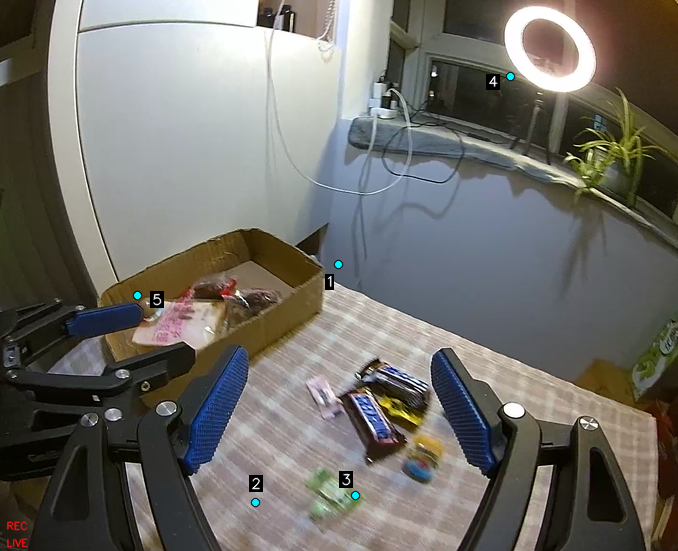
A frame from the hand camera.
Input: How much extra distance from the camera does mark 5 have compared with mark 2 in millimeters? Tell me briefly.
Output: About 131 millimeters further away.
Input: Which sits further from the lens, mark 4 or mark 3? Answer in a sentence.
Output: I think mark 4.
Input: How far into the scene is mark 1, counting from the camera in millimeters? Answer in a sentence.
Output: The camera is 903 millimeters from mark 1.
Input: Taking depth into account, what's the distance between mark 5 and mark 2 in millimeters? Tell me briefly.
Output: About 278 millimeters apart.
